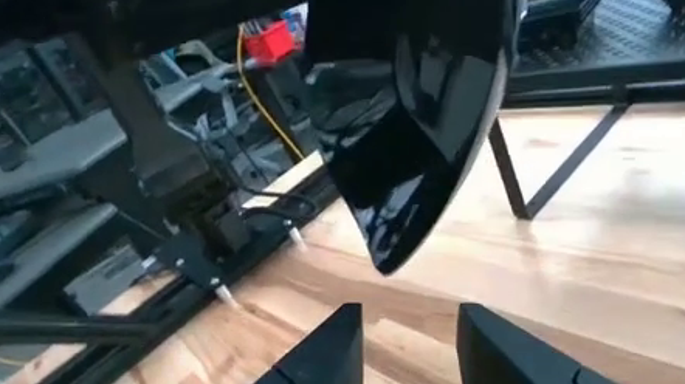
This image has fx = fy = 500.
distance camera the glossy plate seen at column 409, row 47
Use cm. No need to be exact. 12
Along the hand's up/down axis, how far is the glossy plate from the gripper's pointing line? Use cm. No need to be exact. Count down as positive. -6
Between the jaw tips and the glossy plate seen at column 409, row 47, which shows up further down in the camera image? the jaw tips
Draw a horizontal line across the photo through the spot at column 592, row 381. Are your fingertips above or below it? above
